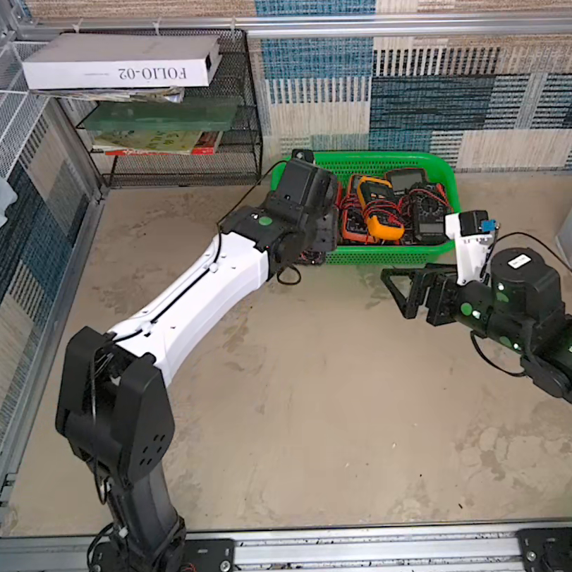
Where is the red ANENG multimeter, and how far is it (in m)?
(400, 180), 1.092 m
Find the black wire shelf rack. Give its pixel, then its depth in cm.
(242, 153), 103.0 cm
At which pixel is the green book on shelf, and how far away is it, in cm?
(151, 125), 94.8 cm
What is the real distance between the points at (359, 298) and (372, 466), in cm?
31.8
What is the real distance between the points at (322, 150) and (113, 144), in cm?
44.2
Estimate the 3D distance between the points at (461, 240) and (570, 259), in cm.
50.7
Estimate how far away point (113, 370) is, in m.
0.514
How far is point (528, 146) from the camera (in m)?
1.222
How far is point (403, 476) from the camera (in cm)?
83.3
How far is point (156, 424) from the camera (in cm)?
47.9
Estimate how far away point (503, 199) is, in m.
1.200
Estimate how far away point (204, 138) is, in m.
1.048
